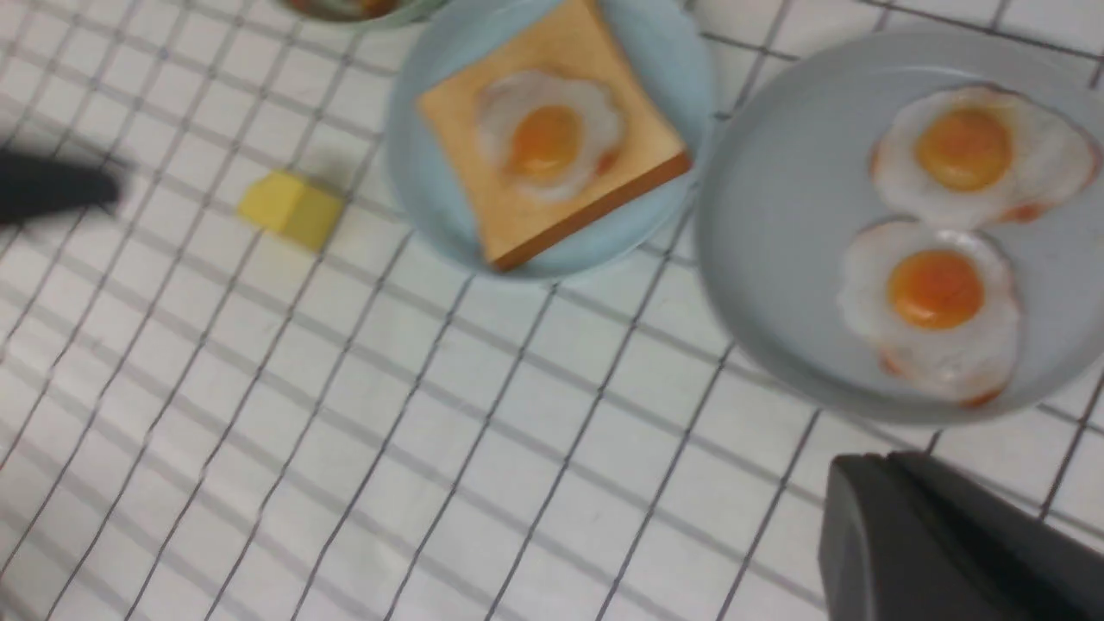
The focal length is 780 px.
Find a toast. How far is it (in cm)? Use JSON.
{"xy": [565, 46], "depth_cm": 41.2}
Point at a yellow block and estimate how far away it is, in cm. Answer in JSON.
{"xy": [285, 205], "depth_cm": 43.5}
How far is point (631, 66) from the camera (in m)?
0.421
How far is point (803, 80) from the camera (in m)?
0.383
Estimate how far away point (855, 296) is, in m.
0.362
